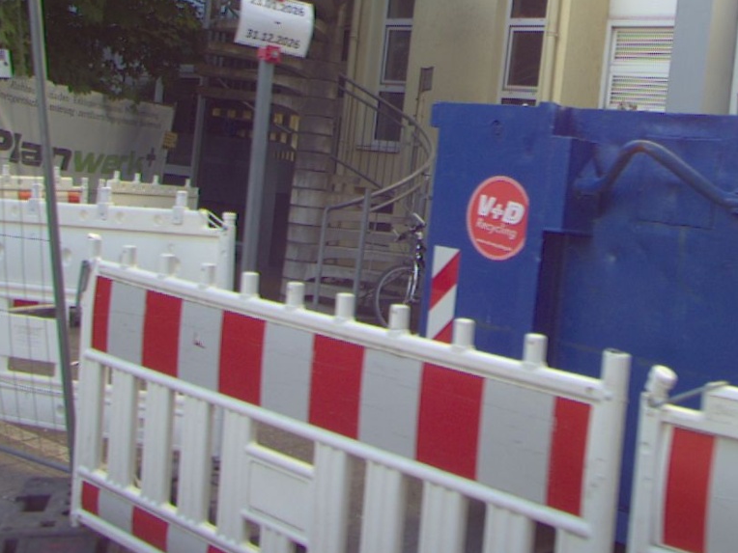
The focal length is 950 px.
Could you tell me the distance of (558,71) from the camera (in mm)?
10303

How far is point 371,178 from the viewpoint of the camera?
39.7 ft

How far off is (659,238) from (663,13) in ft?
26.0

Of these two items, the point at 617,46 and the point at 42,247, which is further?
the point at 617,46

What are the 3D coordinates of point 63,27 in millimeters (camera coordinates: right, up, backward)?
(-3243, 2580, -10495)

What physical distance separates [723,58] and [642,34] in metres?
1.26

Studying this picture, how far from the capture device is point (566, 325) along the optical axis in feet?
12.1

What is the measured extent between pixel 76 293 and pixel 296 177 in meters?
9.31

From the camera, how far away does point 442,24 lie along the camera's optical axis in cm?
1131

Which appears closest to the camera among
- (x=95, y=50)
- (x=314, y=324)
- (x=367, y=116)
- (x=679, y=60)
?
(x=314, y=324)

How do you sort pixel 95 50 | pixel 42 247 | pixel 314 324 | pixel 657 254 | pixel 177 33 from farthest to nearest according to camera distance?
1. pixel 95 50
2. pixel 177 33
3. pixel 314 324
4. pixel 42 247
5. pixel 657 254

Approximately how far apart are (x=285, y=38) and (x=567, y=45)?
322cm

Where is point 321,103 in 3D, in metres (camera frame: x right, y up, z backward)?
(-0.46, 1.66, -9.52)

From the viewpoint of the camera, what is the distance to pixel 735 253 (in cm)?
317

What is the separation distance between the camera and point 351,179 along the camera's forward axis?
1071cm

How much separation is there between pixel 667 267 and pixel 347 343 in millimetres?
5238

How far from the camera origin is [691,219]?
3.28 m

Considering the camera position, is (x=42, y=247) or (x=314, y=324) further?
(x=314, y=324)

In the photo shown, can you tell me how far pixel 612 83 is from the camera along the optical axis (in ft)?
35.9

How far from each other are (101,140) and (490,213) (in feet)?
22.3

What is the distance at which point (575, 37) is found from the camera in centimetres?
1035

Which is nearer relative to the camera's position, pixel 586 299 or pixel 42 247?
pixel 586 299

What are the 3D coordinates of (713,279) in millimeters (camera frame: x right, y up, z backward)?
(1200, -14, -3214)
